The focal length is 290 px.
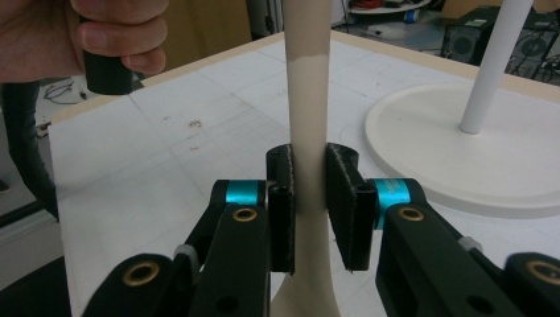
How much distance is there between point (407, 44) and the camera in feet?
7.212

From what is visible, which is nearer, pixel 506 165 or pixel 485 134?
pixel 506 165

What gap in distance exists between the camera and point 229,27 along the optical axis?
177.2cm

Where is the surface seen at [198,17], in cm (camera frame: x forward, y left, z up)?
(162.6, 46.0, 79.8)

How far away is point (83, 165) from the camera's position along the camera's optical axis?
340 mm

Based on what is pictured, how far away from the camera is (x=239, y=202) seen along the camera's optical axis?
0.266 ft

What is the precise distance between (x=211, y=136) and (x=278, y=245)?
0.295m

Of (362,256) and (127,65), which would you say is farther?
(127,65)

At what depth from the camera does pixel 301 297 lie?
12.4 cm

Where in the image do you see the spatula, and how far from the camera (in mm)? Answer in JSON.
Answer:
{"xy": [308, 99], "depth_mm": 93}

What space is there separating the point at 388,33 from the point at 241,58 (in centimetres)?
229.2

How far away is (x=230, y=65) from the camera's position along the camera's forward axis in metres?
0.532

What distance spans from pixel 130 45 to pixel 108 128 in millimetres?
281

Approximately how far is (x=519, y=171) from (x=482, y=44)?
60.72 inches

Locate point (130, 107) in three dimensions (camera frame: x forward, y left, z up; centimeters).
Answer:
(44.4, 23.2, 7.8)

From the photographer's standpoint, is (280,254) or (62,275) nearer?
(280,254)

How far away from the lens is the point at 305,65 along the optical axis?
0.091m

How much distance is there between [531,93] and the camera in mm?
364
